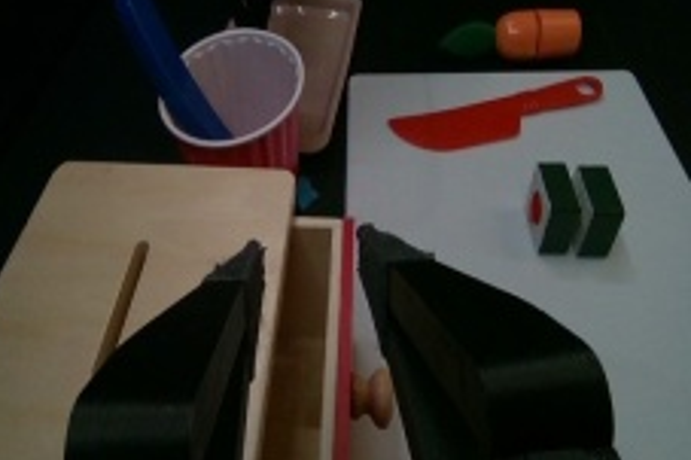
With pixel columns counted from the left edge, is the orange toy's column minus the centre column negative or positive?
positive
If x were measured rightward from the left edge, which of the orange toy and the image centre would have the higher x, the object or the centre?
the object
